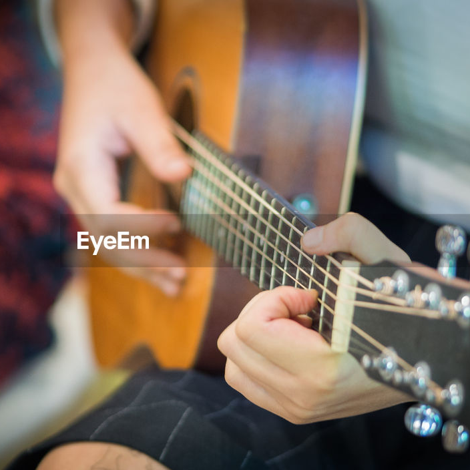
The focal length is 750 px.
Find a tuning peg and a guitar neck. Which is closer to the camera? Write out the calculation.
Tuning peg: at (450, 248), depth ≈ 42.7 cm
Guitar neck: at (253, 227), depth ≈ 61.2 cm
Comparison: 42.7 < 61.2
Closer to the camera: tuning peg
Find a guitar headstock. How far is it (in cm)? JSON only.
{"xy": [447, 350], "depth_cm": 43.0}
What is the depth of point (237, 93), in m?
0.747
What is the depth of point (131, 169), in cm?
90.6
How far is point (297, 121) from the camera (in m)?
0.709
